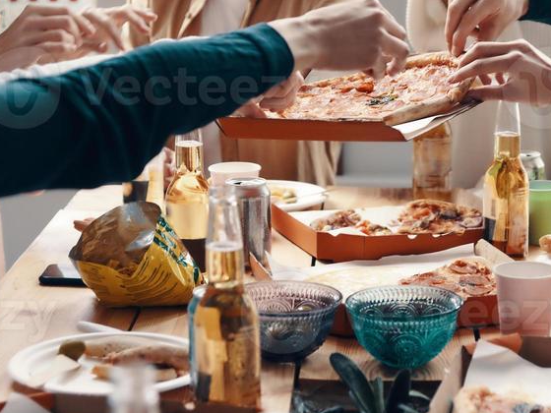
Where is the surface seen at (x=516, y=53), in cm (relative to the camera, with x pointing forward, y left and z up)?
(218, -45, 28)

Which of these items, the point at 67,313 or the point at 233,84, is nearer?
the point at 233,84

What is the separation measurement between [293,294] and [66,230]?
0.93 m

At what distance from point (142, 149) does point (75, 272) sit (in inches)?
33.4

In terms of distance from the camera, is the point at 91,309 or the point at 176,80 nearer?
the point at 176,80

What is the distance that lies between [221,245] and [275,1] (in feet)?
8.37

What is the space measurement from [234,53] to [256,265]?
660 mm

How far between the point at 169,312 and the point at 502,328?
55cm

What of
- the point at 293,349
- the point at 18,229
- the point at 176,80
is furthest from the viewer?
the point at 18,229

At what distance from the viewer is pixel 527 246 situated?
2.36 m

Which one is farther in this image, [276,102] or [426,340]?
[276,102]

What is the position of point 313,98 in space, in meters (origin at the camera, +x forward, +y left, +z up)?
(2.64, -0.08, 0.24)

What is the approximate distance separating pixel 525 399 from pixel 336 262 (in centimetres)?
83

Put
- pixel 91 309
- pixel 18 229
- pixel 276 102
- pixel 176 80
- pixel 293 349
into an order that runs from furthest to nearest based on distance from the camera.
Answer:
pixel 18 229 → pixel 276 102 → pixel 91 309 → pixel 293 349 → pixel 176 80

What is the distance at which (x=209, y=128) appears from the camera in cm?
360

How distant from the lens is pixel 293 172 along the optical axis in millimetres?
3611

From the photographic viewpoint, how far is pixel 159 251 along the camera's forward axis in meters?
1.95

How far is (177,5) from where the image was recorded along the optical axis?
3927mm

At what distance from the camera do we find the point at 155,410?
81 centimetres

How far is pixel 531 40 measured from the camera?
349 cm

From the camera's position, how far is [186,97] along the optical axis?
1428mm

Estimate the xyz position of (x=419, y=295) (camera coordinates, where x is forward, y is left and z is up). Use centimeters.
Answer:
(174, -21, -13)

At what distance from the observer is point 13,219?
4665 mm
